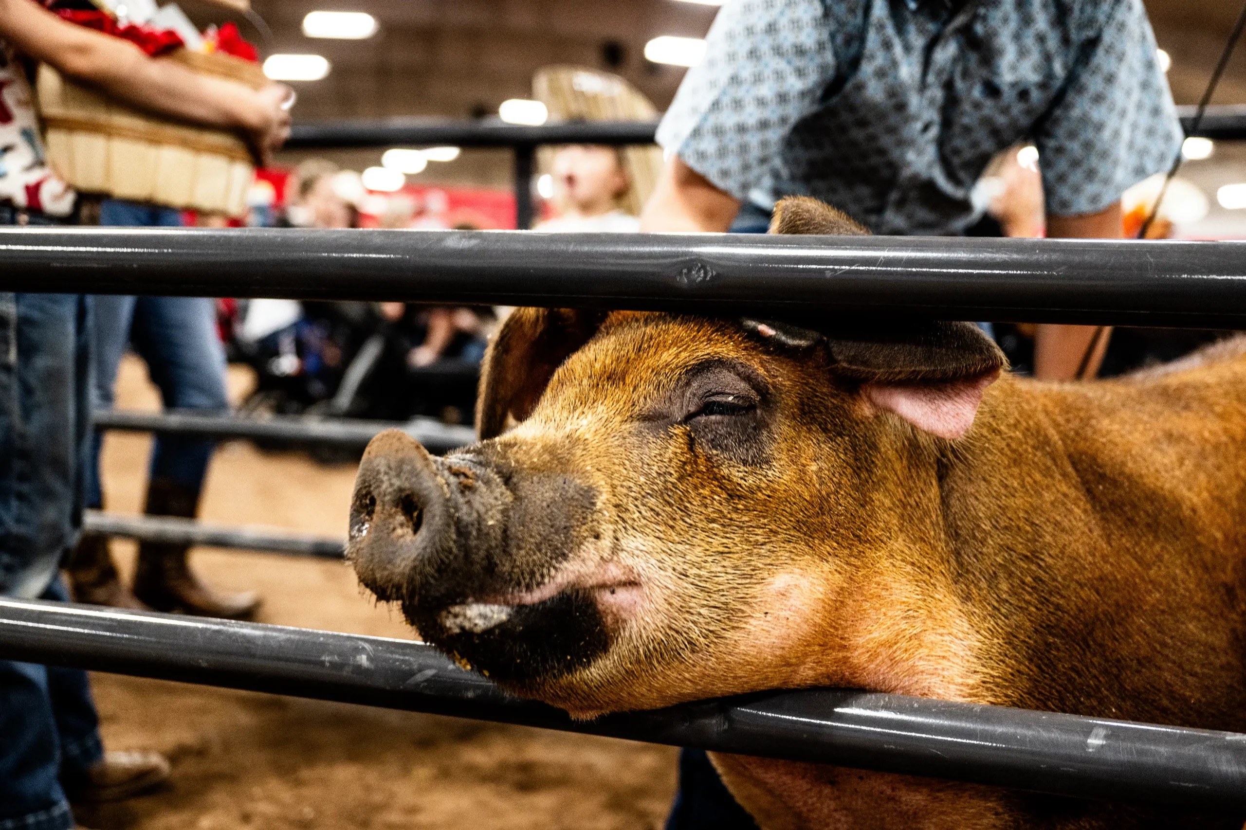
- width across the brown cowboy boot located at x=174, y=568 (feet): 0.4
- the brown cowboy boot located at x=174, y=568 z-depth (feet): 10.2
